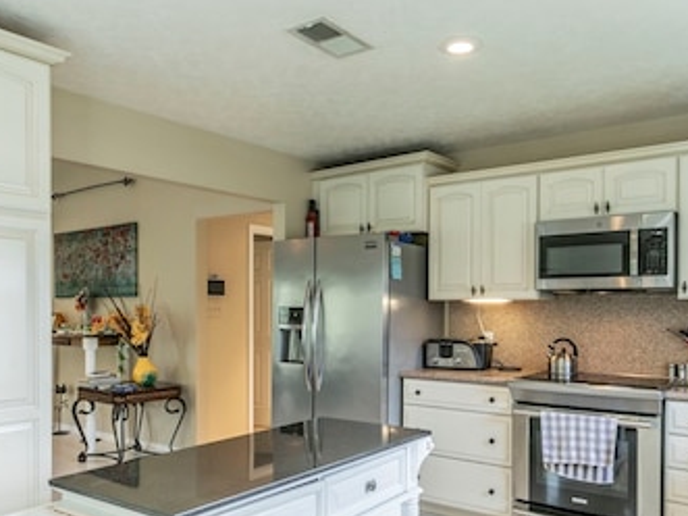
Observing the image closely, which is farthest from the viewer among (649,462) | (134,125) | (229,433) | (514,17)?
(229,433)

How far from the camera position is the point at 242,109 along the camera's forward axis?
139 inches

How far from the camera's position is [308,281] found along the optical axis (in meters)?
4.16

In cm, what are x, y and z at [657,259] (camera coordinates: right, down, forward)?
(168, 1, 324)

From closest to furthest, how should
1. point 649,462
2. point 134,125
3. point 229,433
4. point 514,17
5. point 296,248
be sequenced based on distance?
point 514,17
point 649,462
point 134,125
point 296,248
point 229,433

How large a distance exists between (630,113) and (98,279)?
509 centimetres

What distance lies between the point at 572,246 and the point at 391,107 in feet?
4.27

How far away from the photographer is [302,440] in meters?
1.93

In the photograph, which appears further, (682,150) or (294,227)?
(294,227)

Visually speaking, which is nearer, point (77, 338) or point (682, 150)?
point (682, 150)

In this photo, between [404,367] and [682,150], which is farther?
[404,367]

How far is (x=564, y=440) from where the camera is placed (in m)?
3.13

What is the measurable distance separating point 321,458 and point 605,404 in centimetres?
200

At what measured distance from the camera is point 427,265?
4.19 m

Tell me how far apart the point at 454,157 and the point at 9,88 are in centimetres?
291

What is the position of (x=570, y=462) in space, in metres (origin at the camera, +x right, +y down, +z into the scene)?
(1.19, 1.07, 3.10)

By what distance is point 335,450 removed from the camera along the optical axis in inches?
71.2

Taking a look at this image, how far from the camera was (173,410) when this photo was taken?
5426mm

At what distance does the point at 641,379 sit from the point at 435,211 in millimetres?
1649

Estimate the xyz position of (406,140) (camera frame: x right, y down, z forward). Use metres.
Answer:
(0.42, -0.77, 4.18)

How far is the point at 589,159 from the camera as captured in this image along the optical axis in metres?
3.54

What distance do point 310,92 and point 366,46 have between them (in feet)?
2.03

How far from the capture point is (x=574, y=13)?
2390 millimetres
